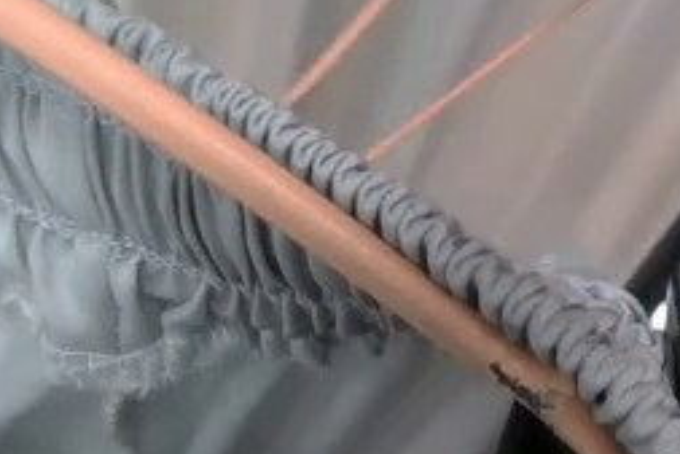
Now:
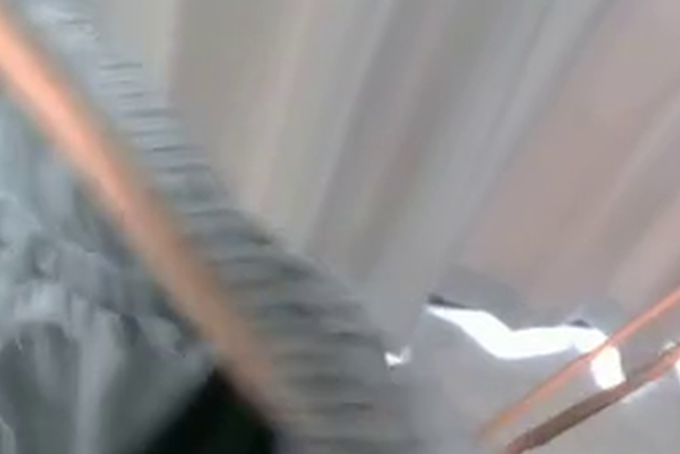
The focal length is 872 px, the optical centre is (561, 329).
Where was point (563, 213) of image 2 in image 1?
[522, 155]
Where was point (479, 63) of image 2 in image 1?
[423, 0]
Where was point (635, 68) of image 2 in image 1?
[574, 6]
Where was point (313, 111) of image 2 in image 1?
[273, 50]
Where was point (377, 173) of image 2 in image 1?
[339, 112]
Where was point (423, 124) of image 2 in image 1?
[377, 63]
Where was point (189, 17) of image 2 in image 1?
out of view
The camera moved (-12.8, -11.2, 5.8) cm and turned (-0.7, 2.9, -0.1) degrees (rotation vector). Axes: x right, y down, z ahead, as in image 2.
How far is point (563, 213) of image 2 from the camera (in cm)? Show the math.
In image 1: (522, 155)
Lens distortion: small
Corrected for the turn = (522, 155) rotated by (0.7, -2.9, 0.1) degrees = (478, 143)
Disparity in x = 478 - 563 = -85 px
Pixels from centre = 478 - 561 = -83 px
Depth = (focal length × move right - pixels from centre × move ahead) / disparity = (872 × (-12.8) - (-83) × 5.8) / (-85) = (-11161.6 - (-481.4)) / (-85) = -10680.2 / (-85) = 125.6 cm
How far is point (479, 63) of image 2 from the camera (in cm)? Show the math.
In image 1: (423, 0)
Lens distortion: small
Corrected for the turn = (423, 0) rotated by (0.7, -2.9, 0.1) degrees = (377, -16)
Disparity in x = 377 - 479 = -102 px
Pixels from centre = 377 - 561 = -184 px
Depth = (focal length × move right - pixels from centre × move ahead) / disparity = (872 × (-12.8) - (-184) × 5.8) / (-102) = (-11161.6 - (-1067.2)) / (-102) = -10094.4 / (-102) = 99.0 cm
